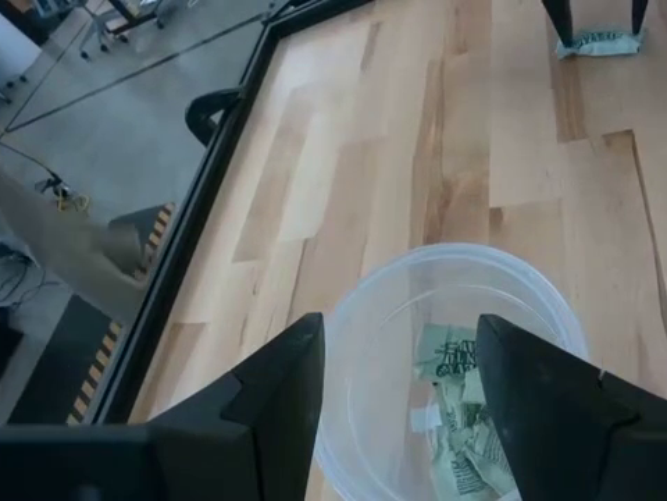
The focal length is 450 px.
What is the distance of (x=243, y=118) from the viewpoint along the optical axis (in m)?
0.503

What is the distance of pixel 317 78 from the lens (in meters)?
0.480

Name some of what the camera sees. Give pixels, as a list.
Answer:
- round translucent plastic cup (453, 365)

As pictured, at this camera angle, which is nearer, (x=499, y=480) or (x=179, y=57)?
(x=499, y=480)

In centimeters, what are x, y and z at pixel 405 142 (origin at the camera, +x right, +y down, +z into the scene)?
(5.8, -8.6, 35.8)

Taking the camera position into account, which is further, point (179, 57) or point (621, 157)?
point (179, 57)

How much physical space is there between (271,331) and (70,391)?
184.4 cm

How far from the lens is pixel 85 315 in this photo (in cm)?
205.3

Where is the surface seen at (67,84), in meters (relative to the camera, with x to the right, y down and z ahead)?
(-2.382, -1.491, 4.171)

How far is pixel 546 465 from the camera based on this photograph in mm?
72

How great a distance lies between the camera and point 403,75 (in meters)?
0.405

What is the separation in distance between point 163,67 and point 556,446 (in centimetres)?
366.3

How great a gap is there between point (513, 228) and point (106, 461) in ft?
0.873

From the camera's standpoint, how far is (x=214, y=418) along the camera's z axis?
0.197ft

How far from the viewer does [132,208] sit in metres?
2.373

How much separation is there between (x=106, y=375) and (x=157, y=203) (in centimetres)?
203.6

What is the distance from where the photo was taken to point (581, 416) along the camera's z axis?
0.203 feet

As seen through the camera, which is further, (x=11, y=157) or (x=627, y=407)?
(x=11, y=157)
